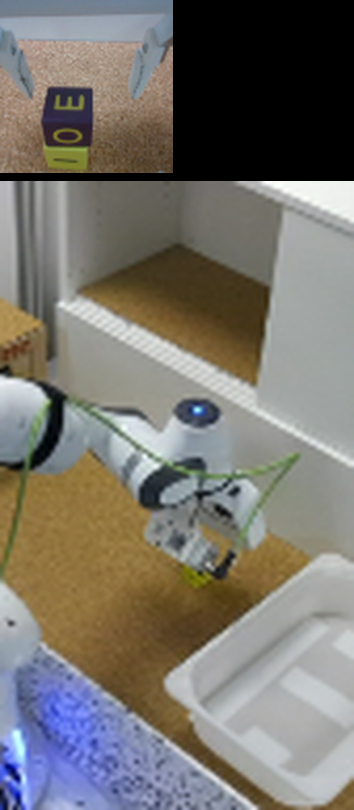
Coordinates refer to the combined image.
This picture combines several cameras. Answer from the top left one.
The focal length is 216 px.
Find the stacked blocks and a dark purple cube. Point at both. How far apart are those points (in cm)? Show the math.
Stacked blocks: pixel (69, 128), depth ≈ 15.1 cm
Dark purple cube: pixel (69, 114), depth ≈ 15.0 cm
Gap in the image plane ≈ 1.0 cm
Depth gap = 15.1 - 15.0 = 0.1 cm
Total distance = √(gap in the image plane² + depth gap²) = √(1.0² + 0.1²) = 1.0 cm
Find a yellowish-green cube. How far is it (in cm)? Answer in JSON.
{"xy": [69, 157], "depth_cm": 17.7}
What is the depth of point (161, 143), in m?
0.214
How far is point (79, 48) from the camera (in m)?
0.322
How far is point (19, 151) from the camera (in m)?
0.205
